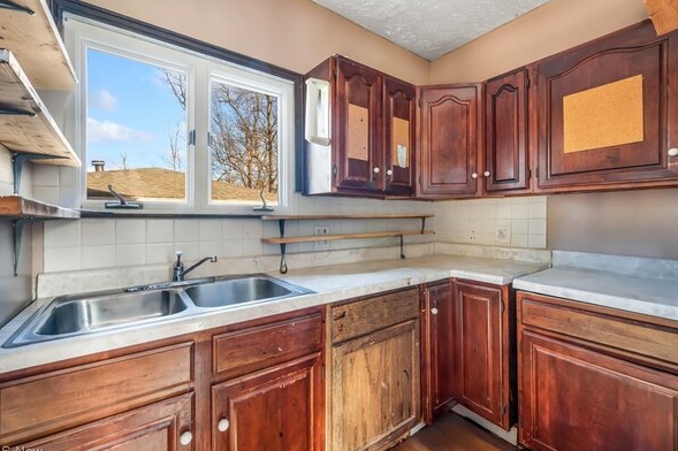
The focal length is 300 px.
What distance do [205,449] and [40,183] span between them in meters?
1.25

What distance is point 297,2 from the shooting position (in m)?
1.91

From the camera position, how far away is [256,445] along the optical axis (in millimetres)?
1172

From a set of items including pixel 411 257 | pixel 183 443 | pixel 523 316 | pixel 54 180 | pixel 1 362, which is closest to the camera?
pixel 1 362

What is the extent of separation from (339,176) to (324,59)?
3.11 ft

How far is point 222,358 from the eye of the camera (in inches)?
42.9

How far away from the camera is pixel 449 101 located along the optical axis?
2066mm

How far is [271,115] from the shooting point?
75.1 inches

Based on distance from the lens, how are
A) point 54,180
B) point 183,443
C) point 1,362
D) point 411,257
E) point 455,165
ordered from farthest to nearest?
point 411,257
point 455,165
point 54,180
point 183,443
point 1,362

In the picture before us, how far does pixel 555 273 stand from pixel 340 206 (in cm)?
139

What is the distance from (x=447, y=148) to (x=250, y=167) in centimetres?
136

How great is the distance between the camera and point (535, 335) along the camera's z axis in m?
1.47

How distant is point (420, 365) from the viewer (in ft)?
5.58

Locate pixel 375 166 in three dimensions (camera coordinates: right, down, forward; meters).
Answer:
(0.24, -0.38, 1.88)

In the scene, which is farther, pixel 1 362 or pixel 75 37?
pixel 75 37

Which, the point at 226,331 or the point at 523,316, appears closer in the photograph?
the point at 226,331

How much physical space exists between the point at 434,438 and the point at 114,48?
103 inches

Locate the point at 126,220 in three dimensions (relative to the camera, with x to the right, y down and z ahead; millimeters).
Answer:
(-996, -26, 1421)

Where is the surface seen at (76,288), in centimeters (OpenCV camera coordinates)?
(-112, 27, 131)

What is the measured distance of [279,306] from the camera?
1195mm

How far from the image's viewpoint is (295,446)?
1.27 m

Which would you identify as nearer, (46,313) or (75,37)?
(46,313)

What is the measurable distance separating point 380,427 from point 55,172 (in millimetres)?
1921
